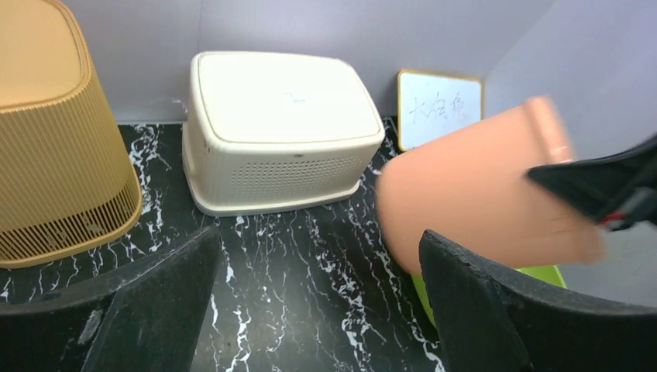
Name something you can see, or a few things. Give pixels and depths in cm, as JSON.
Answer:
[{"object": "container", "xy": [473, 194], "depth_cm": 41.3}]

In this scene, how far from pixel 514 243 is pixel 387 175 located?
192 millimetres

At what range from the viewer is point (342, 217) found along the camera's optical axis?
2.436 feet

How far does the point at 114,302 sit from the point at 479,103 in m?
1.08

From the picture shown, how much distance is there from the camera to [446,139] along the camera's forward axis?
0.47m

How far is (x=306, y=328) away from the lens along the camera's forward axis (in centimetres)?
59.3

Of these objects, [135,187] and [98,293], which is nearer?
[98,293]

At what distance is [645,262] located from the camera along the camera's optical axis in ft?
2.19

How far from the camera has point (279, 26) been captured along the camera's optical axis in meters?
0.66

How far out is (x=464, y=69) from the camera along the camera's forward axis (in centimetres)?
93.0

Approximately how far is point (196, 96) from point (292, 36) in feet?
0.85

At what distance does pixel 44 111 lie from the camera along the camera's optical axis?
0.34 meters

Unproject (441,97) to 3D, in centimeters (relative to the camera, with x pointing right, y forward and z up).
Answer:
(32.9, 92.4, 25.5)

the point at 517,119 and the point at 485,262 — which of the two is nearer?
the point at 485,262

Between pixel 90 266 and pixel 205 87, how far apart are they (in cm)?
34.8

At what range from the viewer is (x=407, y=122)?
88.4cm

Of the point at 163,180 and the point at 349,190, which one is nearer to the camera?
the point at 163,180

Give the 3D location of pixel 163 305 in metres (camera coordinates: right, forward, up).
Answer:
(-0.046, 0.096, -0.034)
